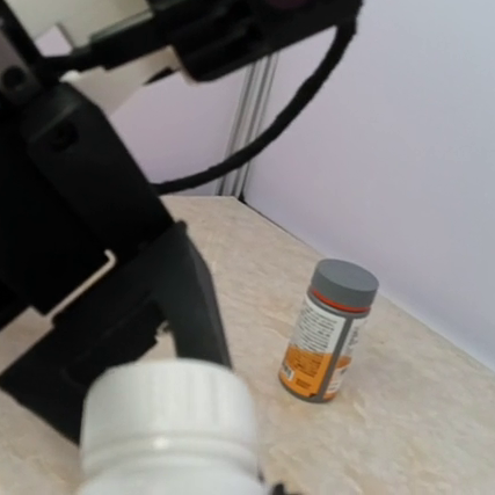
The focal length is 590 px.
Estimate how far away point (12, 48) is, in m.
0.134
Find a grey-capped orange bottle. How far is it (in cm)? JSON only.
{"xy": [342, 292], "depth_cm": 42.7}
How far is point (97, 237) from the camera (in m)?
0.159
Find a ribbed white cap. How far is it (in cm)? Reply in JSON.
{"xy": [174, 407], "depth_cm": 8.6}
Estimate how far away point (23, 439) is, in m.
0.362
